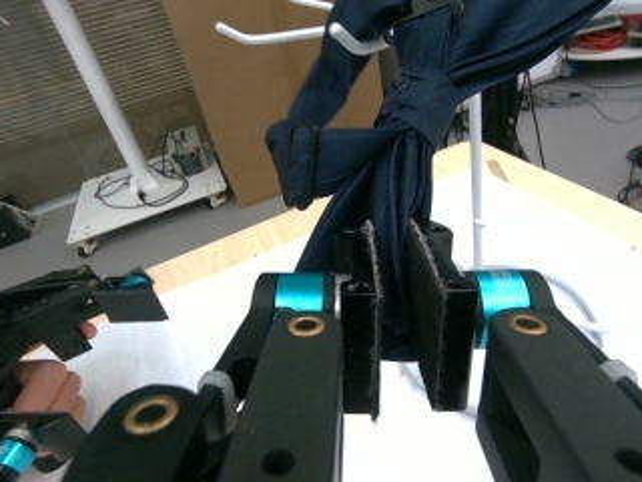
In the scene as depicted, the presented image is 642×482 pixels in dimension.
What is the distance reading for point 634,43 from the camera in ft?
7.244

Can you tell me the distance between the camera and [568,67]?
246.8 cm

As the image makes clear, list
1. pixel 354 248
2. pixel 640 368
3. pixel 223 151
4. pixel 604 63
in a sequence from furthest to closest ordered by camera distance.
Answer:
pixel 604 63, pixel 223 151, pixel 640 368, pixel 354 248

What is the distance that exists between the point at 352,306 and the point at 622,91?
8.856ft

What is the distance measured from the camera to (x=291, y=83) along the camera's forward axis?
5.623 feet

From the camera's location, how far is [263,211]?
1852 mm

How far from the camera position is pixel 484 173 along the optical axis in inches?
18.29

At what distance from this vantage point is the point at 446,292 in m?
0.078

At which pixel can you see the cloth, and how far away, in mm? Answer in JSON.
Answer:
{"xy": [402, 151], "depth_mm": 107}

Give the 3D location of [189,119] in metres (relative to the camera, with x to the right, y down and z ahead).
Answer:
(-0.658, -0.611, 2.226)

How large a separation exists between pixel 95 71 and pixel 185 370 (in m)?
1.754

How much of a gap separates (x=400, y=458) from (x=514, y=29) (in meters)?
0.220

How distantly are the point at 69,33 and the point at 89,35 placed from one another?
1.189 ft

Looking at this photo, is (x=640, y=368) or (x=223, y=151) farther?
(x=223, y=151)

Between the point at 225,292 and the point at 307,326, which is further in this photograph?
the point at 225,292

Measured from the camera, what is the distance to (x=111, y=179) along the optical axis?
225.5 cm

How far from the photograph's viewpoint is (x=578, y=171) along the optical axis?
5.434 feet

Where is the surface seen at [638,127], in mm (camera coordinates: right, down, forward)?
(1397, -498, 1826)
